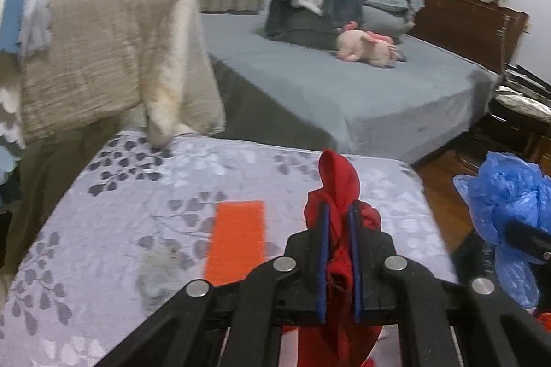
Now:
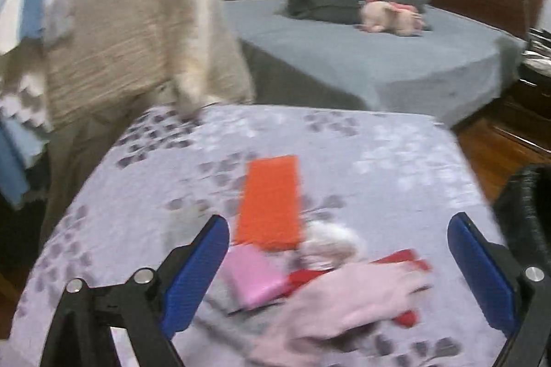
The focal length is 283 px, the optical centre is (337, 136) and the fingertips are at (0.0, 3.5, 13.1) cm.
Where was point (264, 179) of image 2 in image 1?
[231, 224]
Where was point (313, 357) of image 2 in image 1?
out of view
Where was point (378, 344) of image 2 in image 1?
out of view
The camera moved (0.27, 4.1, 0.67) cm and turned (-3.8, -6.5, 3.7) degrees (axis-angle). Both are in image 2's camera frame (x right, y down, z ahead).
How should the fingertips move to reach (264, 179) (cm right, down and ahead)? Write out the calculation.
In image 1: (231, 224)
Lens distortion: too large to triangulate
Estimated depth ≈ 32.3 cm
Right of the camera ≈ -8.6 cm
Down from the camera ≈ 5.1 cm
From the fingertips = (right, down, depth) - fingertips = (-8.6, 5.1, 32.3) - (0.0, 3.5, 13.1) = (-8.6, 1.6, 19.2) cm
Would the fingertips close on that exact spot? no
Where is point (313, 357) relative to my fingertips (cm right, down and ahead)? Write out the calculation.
In image 1: out of view, so can't triangulate
Estimated depth ≈ 16.1 cm
Right of the camera ≈ -1.8 cm
Down from the camera ≈ 16.3 cm
From the fingertips = (right, down, depth) - fingertips = (-1.8, 16.3, 16.1) - (0.0, 3.5, 13.1) = (-1.8, 12.8, 3.0) cm
Would the fingertips close on that exact spot? no
